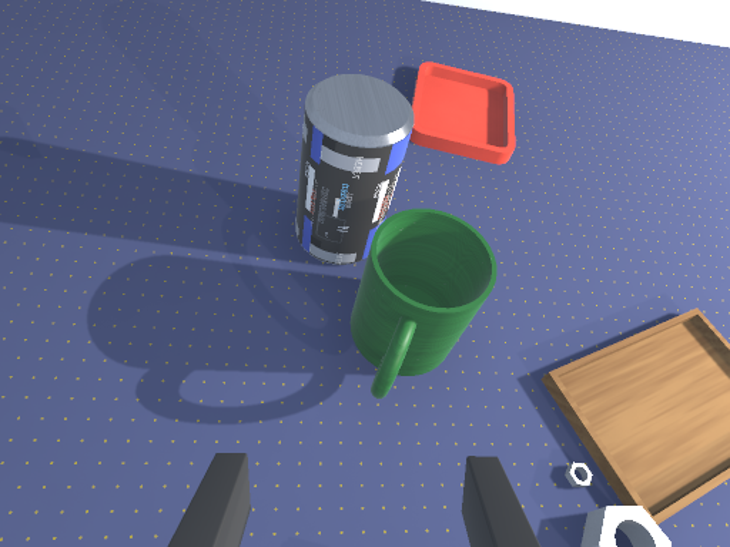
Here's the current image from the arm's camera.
distance from point (230, 324) to the nut at (575, 479) is roughly 239 millimetres
A straight line from the can at (350, 164) to the mug at (427, 275) would be 106 millimetres long.
By my estimate, point (582, 507) is 299 millimetres from the camera.
The distance from the camera to the nut at (575, 479) is 301 millimetres.
